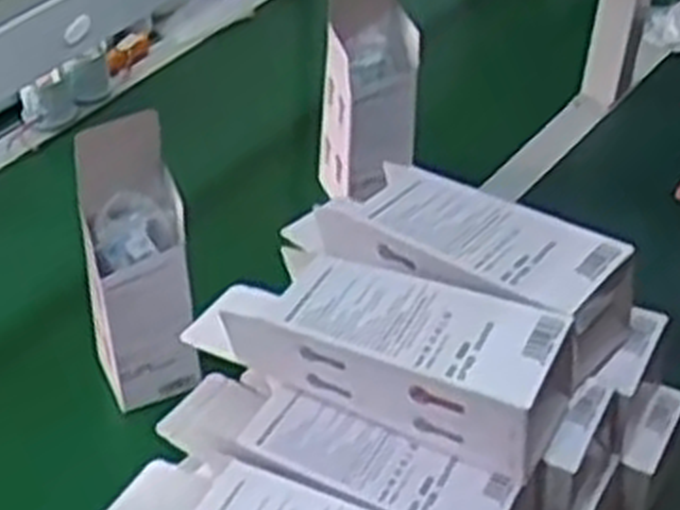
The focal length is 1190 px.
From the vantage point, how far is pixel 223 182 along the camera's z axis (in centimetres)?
136.7

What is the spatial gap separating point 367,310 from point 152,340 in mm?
299

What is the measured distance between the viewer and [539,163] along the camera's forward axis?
1.18 meters

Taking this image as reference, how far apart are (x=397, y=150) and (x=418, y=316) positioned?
1.322ft

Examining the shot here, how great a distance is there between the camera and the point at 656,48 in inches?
46.15

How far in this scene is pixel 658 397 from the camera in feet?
2.56

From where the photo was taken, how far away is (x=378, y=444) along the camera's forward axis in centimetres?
68.7

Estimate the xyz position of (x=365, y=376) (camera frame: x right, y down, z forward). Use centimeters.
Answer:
(1.4, 6.8, 66.2)

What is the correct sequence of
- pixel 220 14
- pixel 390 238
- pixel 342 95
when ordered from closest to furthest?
pixel 390 238 → pixel 342 95 → pixel 220 14

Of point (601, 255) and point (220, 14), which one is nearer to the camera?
point (601, 255)

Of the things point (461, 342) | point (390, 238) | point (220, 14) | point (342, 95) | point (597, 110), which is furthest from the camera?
point (220, 14)

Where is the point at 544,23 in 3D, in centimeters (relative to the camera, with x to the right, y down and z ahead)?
(22.0, -24.9, 128.4)

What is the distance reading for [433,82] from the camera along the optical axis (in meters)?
1.60

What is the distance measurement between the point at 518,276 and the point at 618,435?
0.14 m

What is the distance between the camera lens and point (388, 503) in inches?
25.95

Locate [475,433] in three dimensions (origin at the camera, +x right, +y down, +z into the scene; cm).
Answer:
(7.2, 9.6, 64.6)

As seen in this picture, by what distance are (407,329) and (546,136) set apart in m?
0.57

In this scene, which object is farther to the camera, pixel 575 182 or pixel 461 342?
pixel 575 182

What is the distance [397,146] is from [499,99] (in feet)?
1.05

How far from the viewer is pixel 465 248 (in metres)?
0.70

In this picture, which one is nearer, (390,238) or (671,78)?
(390,238)

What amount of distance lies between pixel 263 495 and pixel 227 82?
2.420 feet

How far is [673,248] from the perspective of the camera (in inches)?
41.75
